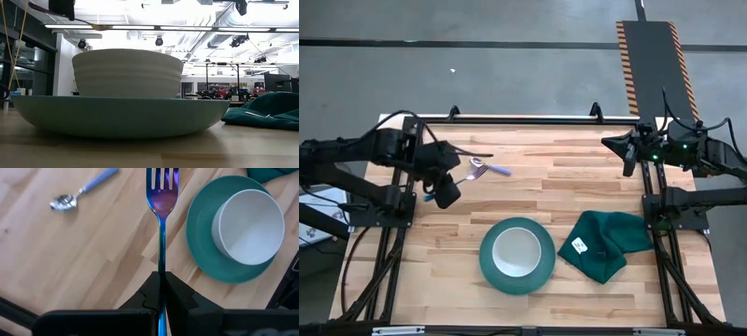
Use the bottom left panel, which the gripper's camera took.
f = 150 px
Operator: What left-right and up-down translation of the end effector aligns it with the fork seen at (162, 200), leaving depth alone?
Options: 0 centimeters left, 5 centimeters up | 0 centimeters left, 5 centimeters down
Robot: 0 centimeters left, 5 centimeters up
